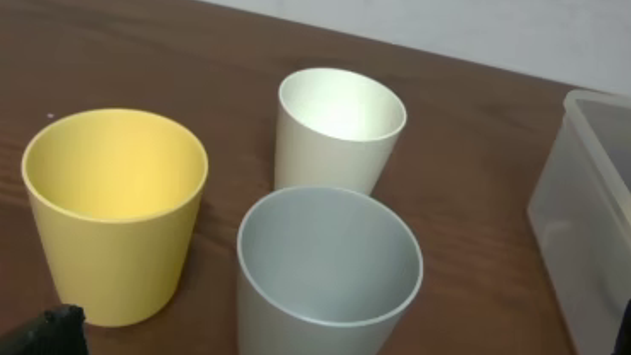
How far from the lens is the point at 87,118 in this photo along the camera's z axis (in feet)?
0.854

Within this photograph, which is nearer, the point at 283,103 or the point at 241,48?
the point at 283,103

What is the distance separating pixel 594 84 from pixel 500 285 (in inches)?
14.24

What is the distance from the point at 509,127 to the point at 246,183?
0.868ft

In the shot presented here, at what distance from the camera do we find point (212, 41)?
0.517 metres

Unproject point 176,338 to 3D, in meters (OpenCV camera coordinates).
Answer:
(-0.067, 0.077, 0.278)

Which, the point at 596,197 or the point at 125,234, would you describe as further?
the point at 596,197

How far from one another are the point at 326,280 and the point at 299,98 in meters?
0.111

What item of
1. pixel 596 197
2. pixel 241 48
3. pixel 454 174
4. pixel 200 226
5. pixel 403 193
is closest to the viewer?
pixel 596 197

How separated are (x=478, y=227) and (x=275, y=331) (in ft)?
0.713

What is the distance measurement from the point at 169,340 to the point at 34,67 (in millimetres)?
269

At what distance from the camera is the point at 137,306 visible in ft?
0.879

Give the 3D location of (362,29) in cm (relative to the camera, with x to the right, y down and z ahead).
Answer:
(5.0, -15.9, 58.4)

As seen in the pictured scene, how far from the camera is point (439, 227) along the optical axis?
0.378m

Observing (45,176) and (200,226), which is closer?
(45,176)

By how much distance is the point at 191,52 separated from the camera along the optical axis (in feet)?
1.626

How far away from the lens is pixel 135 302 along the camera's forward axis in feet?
0.869

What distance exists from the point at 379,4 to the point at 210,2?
0.179m

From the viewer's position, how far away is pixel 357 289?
0.273 metres

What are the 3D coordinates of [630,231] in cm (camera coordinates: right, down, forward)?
(15.1, 2.6, 26.0)

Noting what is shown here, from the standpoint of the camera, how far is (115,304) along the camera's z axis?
26.0 cm

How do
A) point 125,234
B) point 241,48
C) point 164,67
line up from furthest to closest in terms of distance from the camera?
point 241,48 > point 164,67 > point 125,234

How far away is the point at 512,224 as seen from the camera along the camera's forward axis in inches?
15.60
